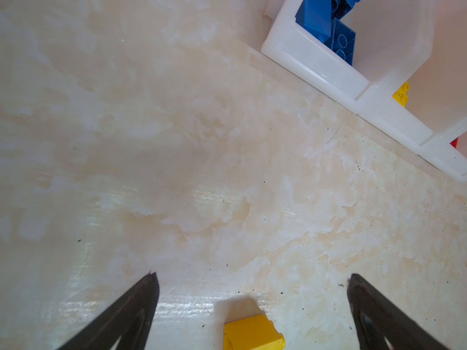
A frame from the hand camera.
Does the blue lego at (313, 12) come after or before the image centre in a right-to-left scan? before
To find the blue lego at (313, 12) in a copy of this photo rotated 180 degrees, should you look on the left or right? left
